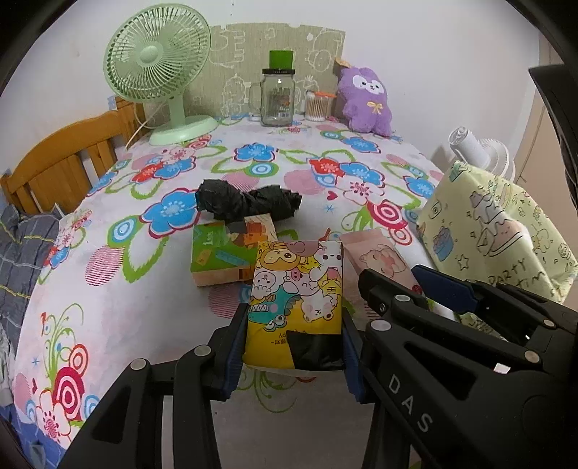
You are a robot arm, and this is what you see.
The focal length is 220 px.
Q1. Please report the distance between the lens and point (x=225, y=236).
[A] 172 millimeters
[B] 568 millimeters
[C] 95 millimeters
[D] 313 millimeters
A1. A

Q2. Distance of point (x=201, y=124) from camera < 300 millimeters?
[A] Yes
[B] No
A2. B

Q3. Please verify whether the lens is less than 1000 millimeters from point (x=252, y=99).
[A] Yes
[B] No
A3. A

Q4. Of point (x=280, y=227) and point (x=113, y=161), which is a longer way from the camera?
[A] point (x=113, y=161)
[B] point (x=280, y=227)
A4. A

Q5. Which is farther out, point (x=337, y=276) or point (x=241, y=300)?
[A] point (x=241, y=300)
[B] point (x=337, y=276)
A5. A

